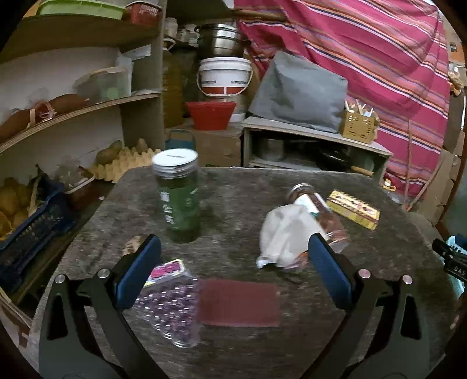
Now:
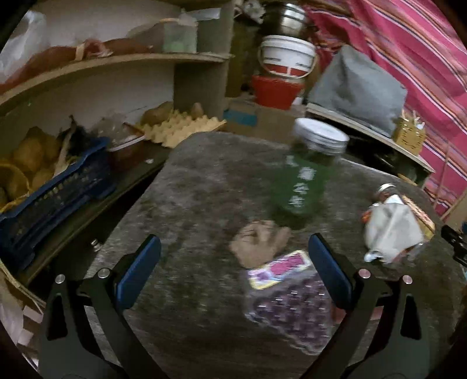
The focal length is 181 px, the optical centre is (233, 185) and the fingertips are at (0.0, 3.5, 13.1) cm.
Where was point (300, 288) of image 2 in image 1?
[169, 290]
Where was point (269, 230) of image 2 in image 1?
[140, 243]
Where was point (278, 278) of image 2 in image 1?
[154, 280]
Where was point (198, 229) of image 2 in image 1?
[112, 247]
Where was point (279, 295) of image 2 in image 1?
[151, 293]
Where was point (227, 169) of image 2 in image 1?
[142, 198]
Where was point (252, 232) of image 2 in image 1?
[129, 245]
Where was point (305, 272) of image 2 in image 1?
[178, 276]
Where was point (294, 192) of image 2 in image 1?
[165, 212]
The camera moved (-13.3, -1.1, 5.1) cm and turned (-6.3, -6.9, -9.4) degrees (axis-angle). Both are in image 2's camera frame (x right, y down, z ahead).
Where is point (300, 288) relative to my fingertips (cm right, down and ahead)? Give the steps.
In image 1: (169, 290)
Lens distortion: too large to triangulate
Estimated depth ~ 14.4 cm
Right of the camera ~ 6.4 cm
Down from the camera ~ 9.9 cm
From the fingertips = (right, down, depth) - fingertips = (6.4, 9.9, 14.4) - (0.0, 3.5, 13.1) = (6.4, 6.4, 1.3) cm
Between the fingers? no
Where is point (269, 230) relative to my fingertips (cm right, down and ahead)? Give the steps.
In image 1: (140, 243)
Lens distortion: too large to triangulate
Estimated depth ~ 16.2 cm
Right of the camera ~ 3.4 cm
Down from the camera ~ 4.2 cm
From the fingertips = (right, down, depth) - fingertips = (3.4, 4.2, 16.2) - (0.0, 3.5, 13.1) = (3.4, 0.7, 3.1) cm
Between the fingers? no
